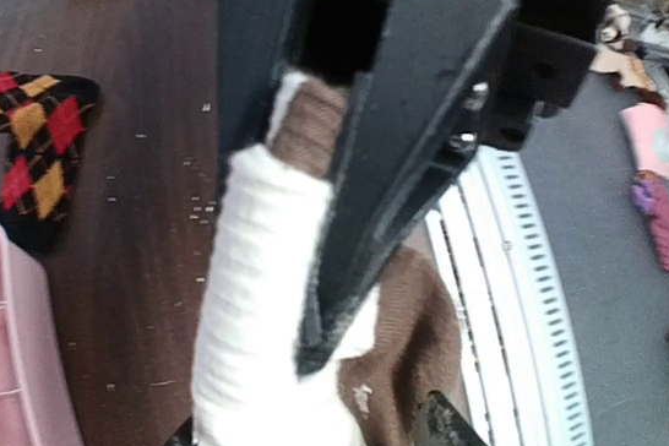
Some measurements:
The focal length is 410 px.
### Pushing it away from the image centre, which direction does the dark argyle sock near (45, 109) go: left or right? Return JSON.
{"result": "left"}

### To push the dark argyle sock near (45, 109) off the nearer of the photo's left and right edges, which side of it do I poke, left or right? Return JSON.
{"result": "right"}

